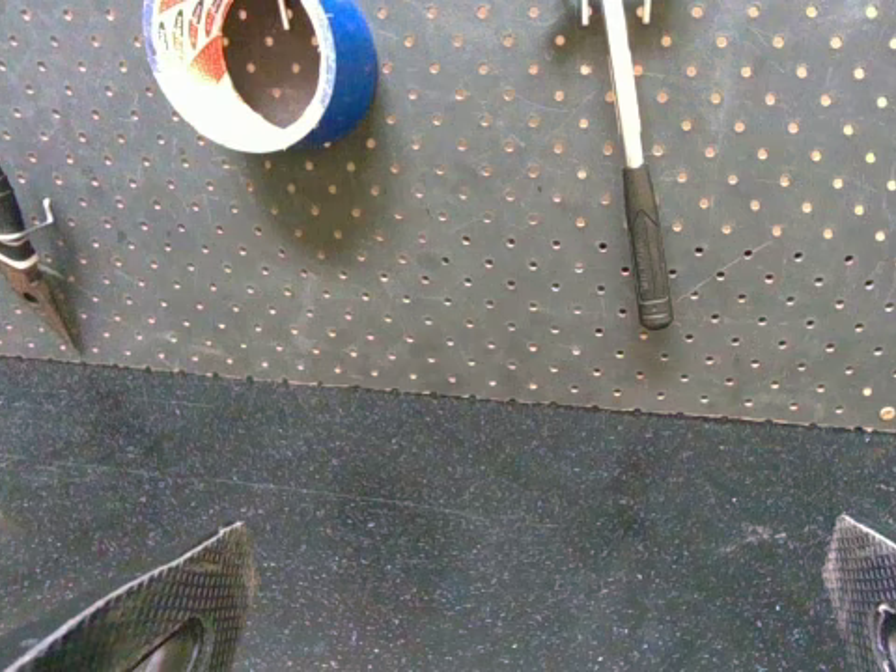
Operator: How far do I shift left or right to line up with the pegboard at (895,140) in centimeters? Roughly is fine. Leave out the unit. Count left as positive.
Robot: -16
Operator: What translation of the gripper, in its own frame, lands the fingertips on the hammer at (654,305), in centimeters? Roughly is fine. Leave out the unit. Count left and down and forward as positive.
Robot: [-6, 6, 22]
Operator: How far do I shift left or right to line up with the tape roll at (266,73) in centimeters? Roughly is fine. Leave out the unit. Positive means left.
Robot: 15
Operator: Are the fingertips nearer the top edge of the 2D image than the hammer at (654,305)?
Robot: no
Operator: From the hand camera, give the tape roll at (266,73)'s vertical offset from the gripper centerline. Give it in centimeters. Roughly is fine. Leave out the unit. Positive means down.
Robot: -5
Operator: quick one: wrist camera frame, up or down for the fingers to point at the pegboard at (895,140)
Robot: up
